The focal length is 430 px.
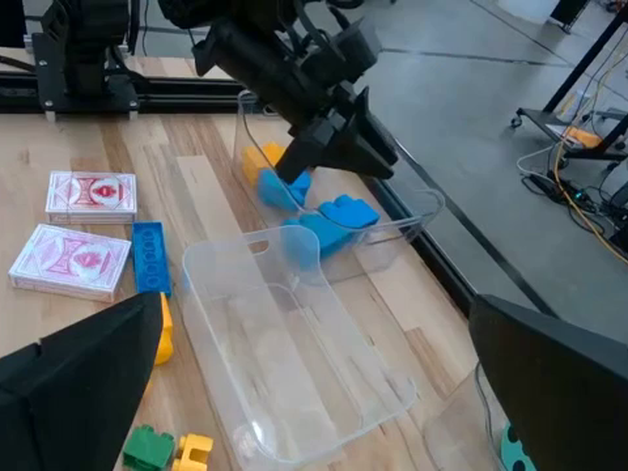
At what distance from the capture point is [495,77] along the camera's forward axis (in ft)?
13.20

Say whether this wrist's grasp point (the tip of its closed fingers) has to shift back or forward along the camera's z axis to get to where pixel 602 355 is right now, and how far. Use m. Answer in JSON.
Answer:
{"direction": "back", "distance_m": 0.033}

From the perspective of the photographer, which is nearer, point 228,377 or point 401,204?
point 228,377

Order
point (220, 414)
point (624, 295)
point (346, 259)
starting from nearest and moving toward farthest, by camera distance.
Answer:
1. point (220, 414)
2. point (346, 259)
3. point (624, 295)

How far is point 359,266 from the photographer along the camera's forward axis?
52.1 centimetres

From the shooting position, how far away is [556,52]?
16.582 feet

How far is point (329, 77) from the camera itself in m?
0.38

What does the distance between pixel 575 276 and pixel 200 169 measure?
2270 millimetres

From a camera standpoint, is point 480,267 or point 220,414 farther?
point 480,267

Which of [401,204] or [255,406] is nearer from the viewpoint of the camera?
[255,406]

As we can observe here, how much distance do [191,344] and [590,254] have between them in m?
2.64

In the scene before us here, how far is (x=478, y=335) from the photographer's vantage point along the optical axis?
0.11 meters

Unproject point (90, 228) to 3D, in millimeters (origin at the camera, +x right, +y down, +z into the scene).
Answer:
(-243, -8, 445)

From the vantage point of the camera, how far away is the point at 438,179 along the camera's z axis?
252.3 cm

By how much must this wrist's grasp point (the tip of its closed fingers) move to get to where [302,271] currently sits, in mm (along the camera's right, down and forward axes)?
(-14, 21, 362)

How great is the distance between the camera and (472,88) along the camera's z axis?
368.9 centimetres

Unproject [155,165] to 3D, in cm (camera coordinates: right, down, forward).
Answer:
(-21.0, -9.2, 54.7)

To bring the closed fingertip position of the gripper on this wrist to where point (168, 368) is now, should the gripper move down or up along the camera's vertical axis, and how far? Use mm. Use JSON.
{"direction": "down", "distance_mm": 99}

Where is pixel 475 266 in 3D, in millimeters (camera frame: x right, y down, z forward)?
(749, 144, 2062)

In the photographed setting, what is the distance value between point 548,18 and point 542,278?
4.93m

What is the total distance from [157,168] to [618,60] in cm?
395.1

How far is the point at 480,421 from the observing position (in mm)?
436

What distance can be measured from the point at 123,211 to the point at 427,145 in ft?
8.39

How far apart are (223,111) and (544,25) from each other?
20.123 ft

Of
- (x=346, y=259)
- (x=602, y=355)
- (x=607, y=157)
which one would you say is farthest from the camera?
(x=607, y=157)

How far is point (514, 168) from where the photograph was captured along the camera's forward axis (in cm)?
291.8

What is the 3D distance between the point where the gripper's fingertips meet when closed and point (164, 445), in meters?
0.26
